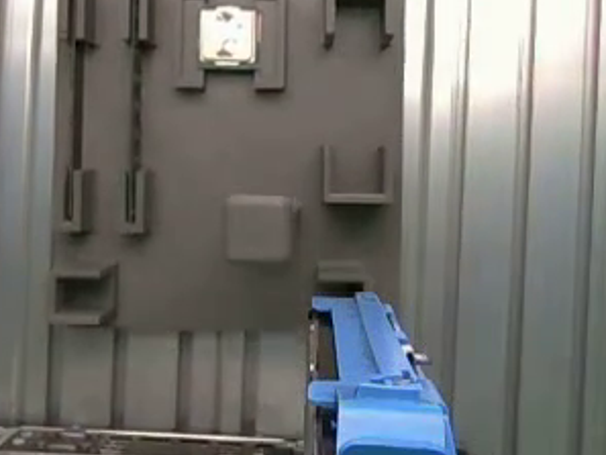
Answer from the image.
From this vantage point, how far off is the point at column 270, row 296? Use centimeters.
About 48.9 centimeters from the camera.
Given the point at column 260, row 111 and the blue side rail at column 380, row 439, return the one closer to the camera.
That would be the blue side rail at column 380, row 439.
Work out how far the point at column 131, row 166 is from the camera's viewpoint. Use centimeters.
Depth: 46.8 centimeters.
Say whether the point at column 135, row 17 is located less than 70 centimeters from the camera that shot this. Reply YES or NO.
YES
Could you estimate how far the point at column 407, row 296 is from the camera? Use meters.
It's 0.491 meters away.
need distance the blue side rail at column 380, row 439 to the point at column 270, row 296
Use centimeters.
That's roughly 36.6 centimeters.
